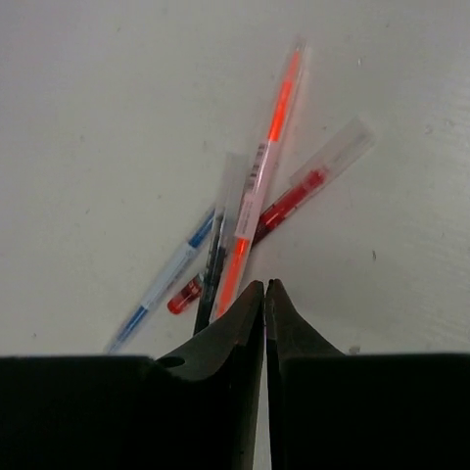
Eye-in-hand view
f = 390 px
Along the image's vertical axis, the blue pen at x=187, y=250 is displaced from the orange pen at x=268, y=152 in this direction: down.
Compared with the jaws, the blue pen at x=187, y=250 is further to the left in the image.
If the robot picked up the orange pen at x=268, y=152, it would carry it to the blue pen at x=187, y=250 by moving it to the left in the frame.
